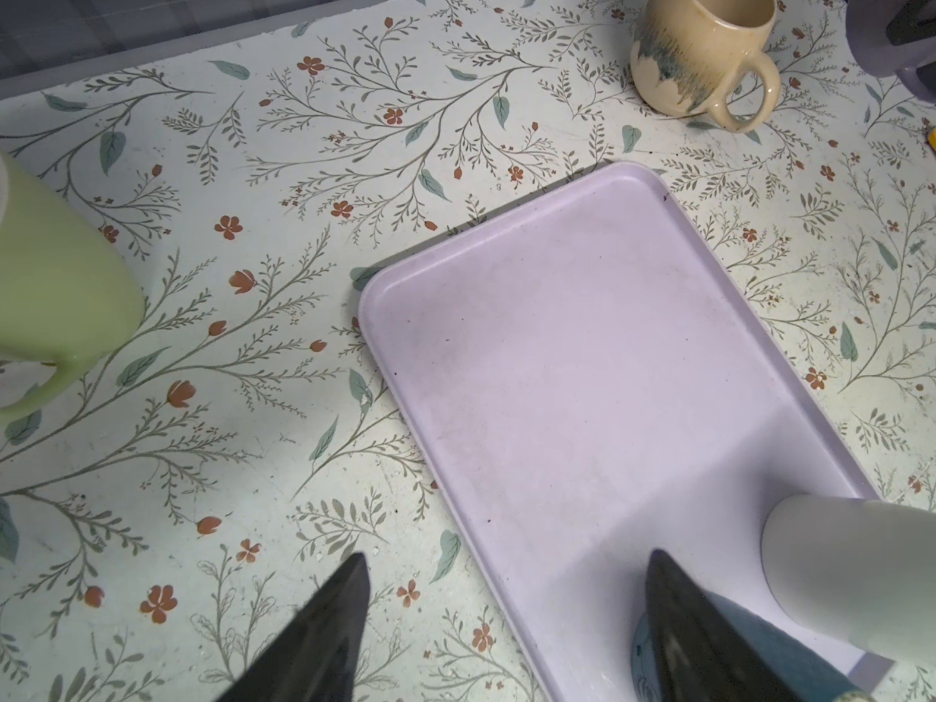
Prompt: For a grab at the centre of this view, which way should the robot correct to get the green mug, left or right?
a. left
b. right
Response: a

Prompt: Which side of the photo is the green mug not on, right or left?
a. left
b. right
Response: b

